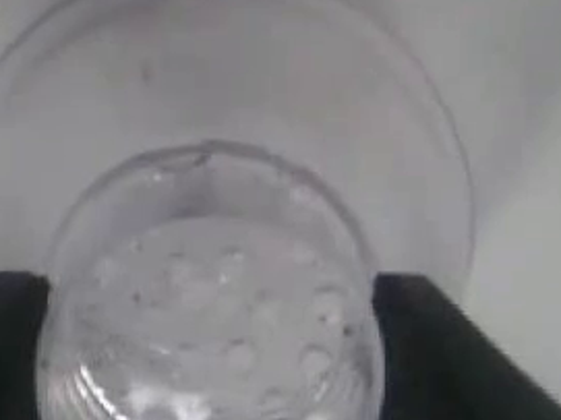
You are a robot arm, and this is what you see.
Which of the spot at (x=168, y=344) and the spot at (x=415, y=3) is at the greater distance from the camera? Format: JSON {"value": "spot at (x=415, y=3)"}
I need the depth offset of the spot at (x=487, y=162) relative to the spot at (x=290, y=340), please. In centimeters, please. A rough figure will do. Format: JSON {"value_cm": 8}
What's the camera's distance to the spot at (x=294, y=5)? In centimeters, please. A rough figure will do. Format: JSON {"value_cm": 17}
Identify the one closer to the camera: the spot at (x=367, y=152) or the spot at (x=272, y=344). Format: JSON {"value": "spot at (x=272, y=344)"}
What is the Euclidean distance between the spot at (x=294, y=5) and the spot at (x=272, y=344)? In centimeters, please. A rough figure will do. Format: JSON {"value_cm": 9}
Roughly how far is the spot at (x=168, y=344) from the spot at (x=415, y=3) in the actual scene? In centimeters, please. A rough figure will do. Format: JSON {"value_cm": 10}
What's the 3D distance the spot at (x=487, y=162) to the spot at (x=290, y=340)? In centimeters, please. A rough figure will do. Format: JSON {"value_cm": 9}
